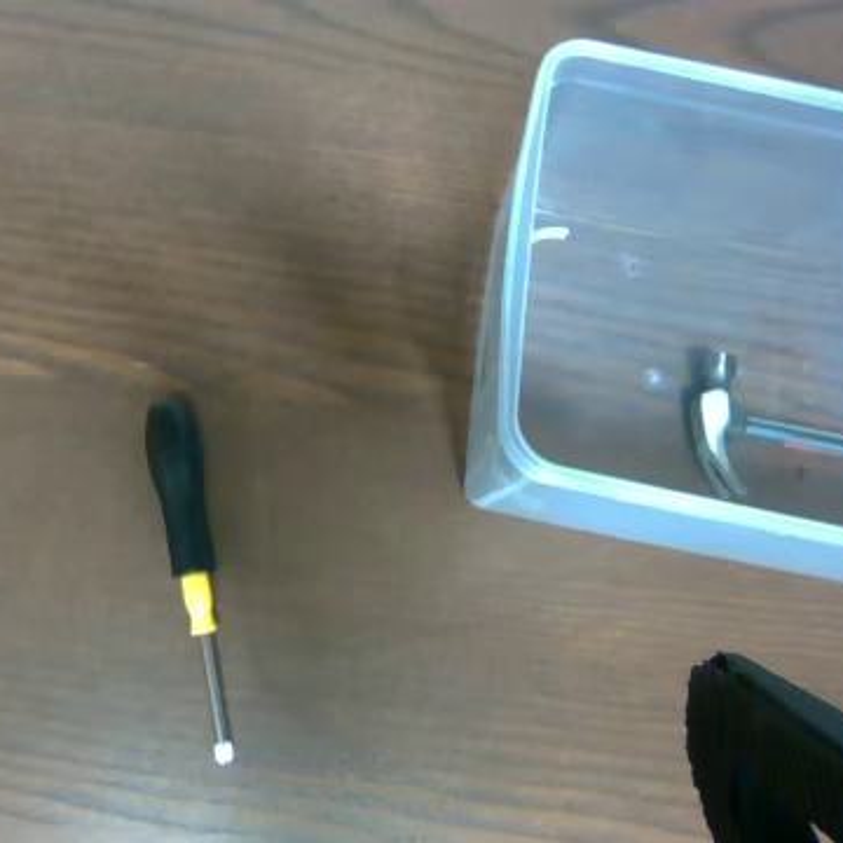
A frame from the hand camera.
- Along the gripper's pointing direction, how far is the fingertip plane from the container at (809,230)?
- About 31.8cm
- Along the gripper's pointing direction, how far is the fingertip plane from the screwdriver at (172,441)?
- About 21.8cm
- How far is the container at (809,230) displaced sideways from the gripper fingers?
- 24.8cm to the right
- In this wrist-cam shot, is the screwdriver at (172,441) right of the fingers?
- Nope
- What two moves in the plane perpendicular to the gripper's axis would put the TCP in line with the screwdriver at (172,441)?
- 6.3cm to the left, 7.8cm down
